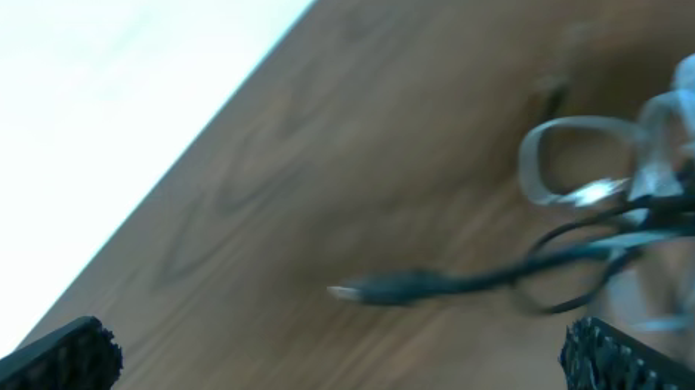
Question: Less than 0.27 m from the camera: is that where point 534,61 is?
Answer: no

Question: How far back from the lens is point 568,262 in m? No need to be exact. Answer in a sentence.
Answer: Point 568,262 sits about 0.36 m away.

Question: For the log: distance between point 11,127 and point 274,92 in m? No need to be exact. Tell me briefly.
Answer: About 0.26 m, straight-line.

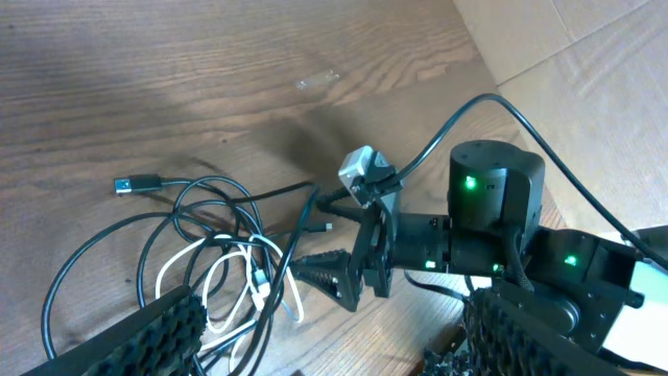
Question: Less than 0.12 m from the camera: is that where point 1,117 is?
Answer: no

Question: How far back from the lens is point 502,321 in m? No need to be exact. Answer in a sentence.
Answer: Point 502,321 sits about 0.08 m away.

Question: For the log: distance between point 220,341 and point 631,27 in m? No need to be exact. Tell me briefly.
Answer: About 0.84 m, straight-line.

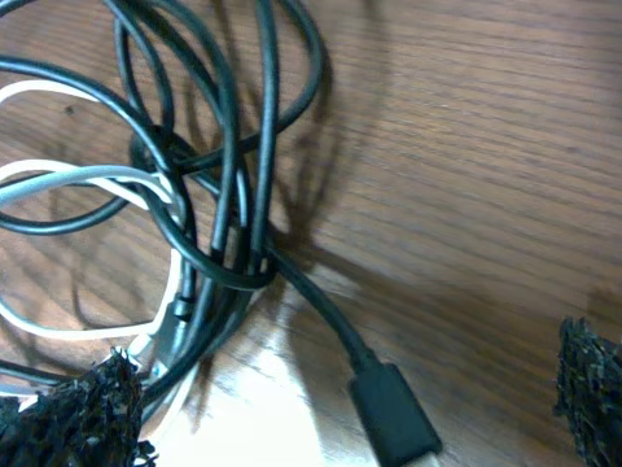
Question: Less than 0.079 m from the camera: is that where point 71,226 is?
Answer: no

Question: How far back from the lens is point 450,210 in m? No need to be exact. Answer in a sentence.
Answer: Point 450,210 sits about 0.13 m away.

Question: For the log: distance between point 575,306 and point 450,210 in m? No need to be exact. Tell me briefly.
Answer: About 0.04 m, straight-line.

